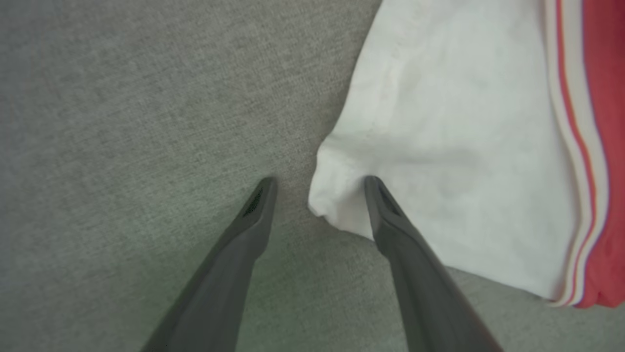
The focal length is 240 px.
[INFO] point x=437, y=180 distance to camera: 10.3 centimetres.
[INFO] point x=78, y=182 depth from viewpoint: 8.7 centimetres.
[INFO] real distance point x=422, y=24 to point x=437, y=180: 6.3 centimetres.
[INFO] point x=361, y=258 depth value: 9.8 centimetres.
